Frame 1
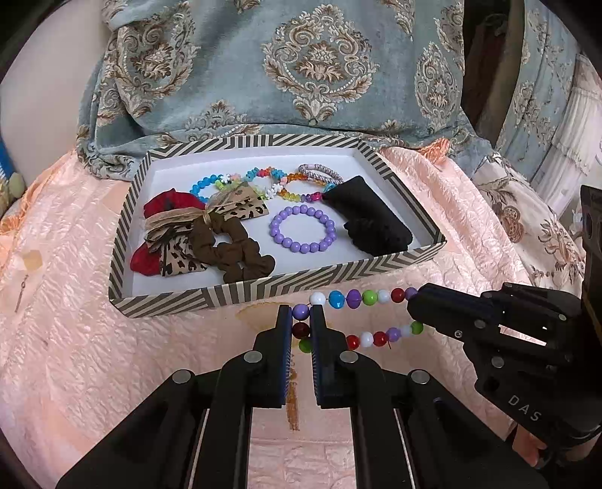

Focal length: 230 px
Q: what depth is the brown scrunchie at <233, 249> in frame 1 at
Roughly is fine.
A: ~0.19 meters
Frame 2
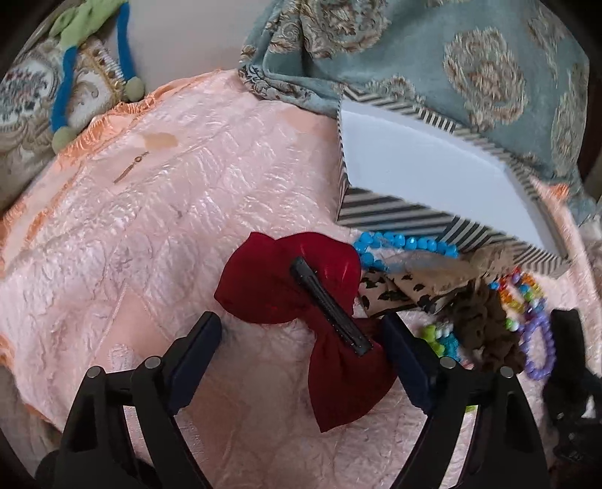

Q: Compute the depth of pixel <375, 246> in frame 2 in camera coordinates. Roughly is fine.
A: ~0.15 meters
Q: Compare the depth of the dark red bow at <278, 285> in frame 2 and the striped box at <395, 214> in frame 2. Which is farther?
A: the striped box
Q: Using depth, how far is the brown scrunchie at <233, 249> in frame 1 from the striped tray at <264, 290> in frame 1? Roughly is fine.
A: ~0.04 meters
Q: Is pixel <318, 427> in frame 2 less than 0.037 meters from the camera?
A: no
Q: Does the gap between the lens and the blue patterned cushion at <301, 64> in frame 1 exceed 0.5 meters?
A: no
